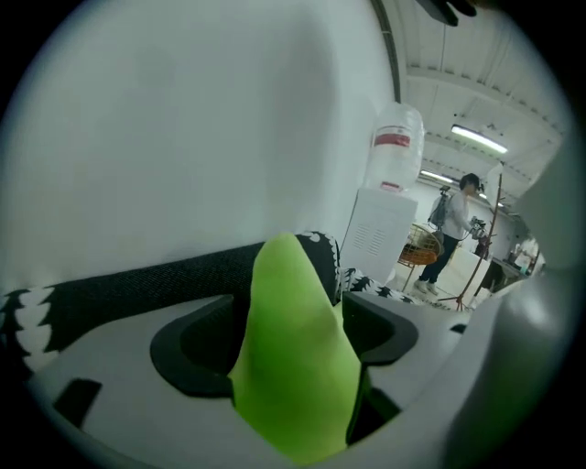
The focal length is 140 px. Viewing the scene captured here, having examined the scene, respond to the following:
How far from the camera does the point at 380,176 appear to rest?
58.5cm

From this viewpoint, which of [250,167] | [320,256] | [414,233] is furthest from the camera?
[414,233]

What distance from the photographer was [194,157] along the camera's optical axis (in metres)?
0.104

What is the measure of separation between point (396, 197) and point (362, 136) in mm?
298

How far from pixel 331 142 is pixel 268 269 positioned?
1.051 ft

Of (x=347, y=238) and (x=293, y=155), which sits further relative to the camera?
(x=347, y=238)

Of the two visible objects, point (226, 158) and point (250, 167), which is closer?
point (226, 158)

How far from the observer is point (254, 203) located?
18.0 centimetres

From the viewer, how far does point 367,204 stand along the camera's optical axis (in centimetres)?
60.1

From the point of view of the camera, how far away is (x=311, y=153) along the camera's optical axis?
24.4 centimetres

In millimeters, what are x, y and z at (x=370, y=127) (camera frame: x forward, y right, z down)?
(525, 374, -484)

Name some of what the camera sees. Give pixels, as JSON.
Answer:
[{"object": "person", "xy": [456, 223]}]

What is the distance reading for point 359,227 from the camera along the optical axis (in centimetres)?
63.7

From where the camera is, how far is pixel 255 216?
0.189m

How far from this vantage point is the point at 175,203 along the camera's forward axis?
104 mm

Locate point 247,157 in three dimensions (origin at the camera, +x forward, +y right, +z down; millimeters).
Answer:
(148, -52, -84)

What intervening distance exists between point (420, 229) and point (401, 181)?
0.444 meters

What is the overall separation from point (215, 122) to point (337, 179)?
13.62 inches
